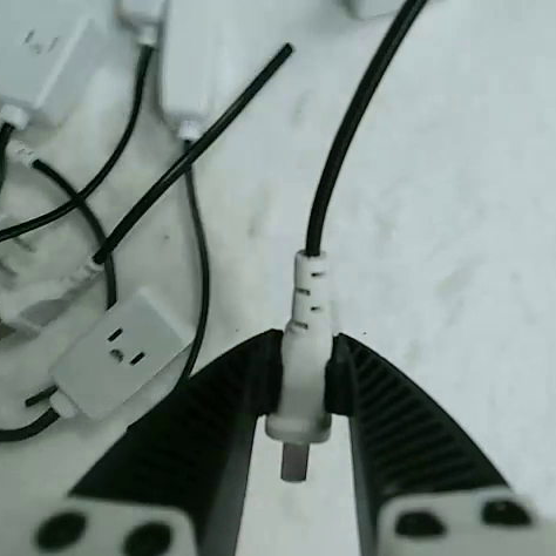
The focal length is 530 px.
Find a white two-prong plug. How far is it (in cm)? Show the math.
Location: (300, 422)
Opposite edges: (296, 481), (303, 253)
Size in the image = sqrt((303 - 296)^2 + (481 - 253)^2) = 228 px
Physical size: about 6.1 cm
Depth = focal length * physical size / size in the image = 530 * 6.1 / 228 = 14.2 cm
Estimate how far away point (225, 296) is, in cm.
22.6
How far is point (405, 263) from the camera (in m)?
0.224
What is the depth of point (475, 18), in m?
0.243
